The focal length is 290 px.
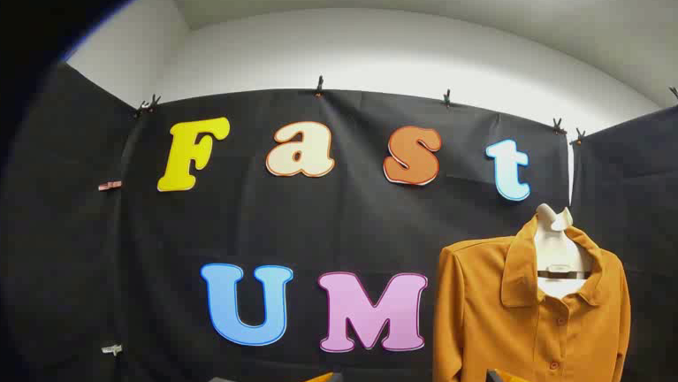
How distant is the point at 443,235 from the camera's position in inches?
37.19

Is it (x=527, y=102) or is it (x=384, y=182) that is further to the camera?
(x=527, y=102)

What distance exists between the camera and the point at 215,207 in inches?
37.76

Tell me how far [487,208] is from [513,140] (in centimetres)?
40.0

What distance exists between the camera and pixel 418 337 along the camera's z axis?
832 mm

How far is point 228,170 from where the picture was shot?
99.8 cm

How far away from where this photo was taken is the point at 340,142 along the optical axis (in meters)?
1.031

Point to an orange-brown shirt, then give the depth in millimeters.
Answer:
[530, 347], 322 millimeters

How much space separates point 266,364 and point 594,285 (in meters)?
0.996

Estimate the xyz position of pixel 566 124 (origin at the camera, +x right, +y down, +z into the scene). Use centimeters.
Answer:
(109.6, -47.9, 112.4)

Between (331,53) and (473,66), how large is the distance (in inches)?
26.25

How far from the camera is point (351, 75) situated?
3.771 ft

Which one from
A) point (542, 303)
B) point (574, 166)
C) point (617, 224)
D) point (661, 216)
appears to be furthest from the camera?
point (574, 166)

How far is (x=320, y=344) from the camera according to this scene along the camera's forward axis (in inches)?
32.79

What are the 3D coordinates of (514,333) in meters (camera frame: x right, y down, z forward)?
(0.268, 0.251, 0.337)

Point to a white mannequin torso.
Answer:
(557,237)

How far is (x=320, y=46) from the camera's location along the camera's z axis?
121.4 centimetres

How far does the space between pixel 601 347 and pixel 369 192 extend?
84.7cm
